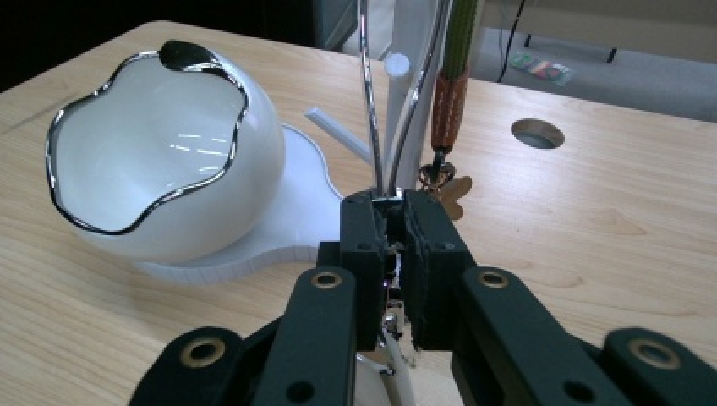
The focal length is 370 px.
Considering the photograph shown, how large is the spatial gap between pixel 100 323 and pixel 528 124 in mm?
393

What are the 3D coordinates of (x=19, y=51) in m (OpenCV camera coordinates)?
(-0.808, -0.365, 0.876)

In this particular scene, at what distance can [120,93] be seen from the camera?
23.9 cm

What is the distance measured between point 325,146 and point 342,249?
0.867 ft

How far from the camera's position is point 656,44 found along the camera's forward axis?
116.4 cm

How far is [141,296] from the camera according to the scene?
232mm

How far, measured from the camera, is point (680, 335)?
21.7cm

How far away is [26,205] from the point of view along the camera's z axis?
0.29 m

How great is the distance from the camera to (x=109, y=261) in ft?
0.82

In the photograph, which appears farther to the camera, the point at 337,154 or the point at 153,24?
the point at 153,24

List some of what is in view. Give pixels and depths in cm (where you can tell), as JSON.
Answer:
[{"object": "small bronze charm", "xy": [452, 197], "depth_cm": 20.6}, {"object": "chain", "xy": [369, 85]}, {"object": "chrome-rimmed white bowl", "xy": [159, 159], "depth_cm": 26.4}]

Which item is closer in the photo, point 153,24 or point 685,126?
point 685,126

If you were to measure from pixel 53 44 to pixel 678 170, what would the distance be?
1.29 meters

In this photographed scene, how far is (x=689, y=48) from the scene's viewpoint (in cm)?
114.3

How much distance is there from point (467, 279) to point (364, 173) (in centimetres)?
24.3

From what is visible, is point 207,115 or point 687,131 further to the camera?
point 687,131

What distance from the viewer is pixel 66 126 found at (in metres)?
0.22

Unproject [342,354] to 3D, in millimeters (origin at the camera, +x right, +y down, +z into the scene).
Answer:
(-2, 22, 55)
